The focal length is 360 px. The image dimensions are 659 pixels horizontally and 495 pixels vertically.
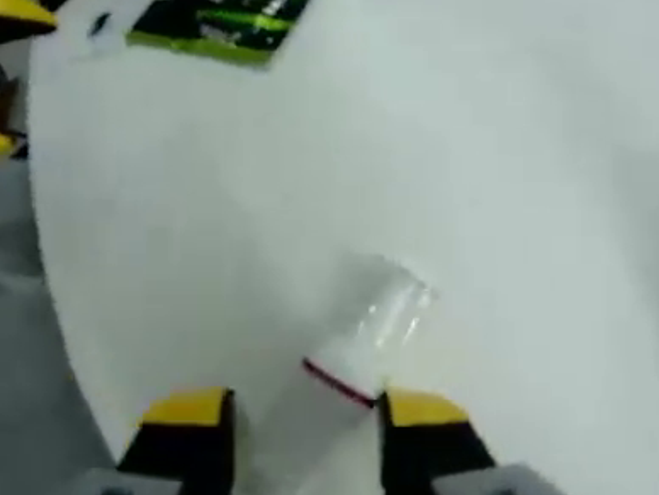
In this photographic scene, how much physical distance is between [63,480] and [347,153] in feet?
0.76

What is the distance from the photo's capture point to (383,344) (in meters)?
0.13

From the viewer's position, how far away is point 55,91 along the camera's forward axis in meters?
0.18

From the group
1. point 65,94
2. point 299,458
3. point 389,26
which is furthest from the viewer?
point 65,94

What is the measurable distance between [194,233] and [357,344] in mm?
81

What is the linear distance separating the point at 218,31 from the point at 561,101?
0.18m

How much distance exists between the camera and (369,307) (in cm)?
13.0

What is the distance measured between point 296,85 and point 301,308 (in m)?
0.10

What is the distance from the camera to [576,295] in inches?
4.69

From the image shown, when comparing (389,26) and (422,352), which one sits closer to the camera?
(422,352)

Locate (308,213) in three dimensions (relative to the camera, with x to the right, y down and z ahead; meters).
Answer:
(-0.008, -0.013, 0.139)

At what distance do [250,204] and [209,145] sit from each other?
37 millimetres

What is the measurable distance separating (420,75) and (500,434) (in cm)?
15.4

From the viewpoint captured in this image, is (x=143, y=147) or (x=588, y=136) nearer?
(x=588, y=136)

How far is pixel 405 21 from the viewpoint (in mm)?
147

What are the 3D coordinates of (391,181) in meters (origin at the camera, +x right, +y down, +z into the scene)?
(0.024, -0.026, 0.136)

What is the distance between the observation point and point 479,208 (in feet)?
0.43

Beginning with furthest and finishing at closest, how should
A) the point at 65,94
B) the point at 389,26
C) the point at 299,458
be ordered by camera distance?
1. the point at 65,94
2. the point at 389,26
3. the point at 299,458

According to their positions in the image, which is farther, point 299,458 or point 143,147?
point 143,147

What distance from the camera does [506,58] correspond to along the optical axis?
0.452 ft

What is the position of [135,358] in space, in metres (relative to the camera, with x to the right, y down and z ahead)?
(-0.088, 0.052, 0.140)

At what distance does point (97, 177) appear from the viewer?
0.16 m

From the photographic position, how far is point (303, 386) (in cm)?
12.9
